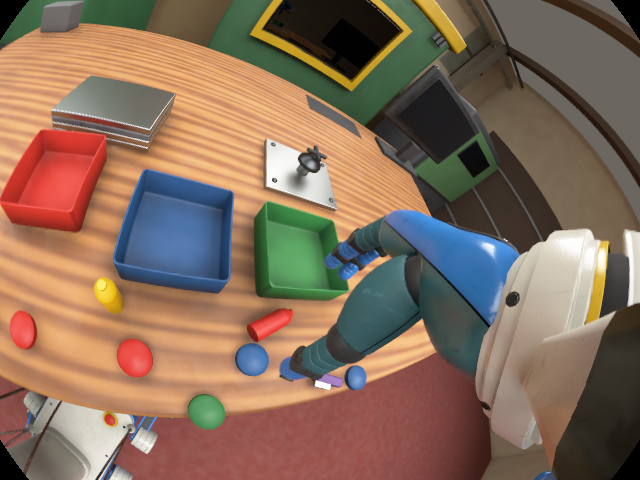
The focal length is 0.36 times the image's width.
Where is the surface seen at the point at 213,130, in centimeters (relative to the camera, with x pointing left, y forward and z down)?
(22.8, 41.1, -23.4)

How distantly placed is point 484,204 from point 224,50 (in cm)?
336.8

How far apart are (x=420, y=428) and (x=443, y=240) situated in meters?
2.089

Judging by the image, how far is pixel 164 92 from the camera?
11.90 inches

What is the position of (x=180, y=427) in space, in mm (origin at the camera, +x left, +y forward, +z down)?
(568, 574, 763)

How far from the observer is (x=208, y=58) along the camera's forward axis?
0.557 m

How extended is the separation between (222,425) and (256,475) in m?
0.313

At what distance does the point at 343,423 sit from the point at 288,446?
14.51 inches

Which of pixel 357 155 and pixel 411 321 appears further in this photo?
pixel 357 155

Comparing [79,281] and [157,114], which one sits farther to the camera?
[157,114]

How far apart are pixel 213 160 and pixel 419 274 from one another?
41.2cm

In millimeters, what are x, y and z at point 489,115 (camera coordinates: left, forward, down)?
(-3056, 2858, -2245)

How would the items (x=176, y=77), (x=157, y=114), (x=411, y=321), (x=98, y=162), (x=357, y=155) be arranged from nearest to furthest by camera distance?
(x=411, y=321) < (x=98, y=162) < (x=157, y=114) < (x=176, y=77) < (x=357, y=155)

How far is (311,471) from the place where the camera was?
0.735m

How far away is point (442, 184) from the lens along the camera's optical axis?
99.08 inches

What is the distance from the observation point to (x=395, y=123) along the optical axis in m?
0.929

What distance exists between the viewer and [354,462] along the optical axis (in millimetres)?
872

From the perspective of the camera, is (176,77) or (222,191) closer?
(222,191)

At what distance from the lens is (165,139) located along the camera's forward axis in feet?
1.062

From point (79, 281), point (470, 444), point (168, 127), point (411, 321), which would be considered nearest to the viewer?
point (411, 321)

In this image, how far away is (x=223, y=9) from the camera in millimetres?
1463

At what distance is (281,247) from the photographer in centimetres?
37.5

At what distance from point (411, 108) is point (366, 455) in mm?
1924
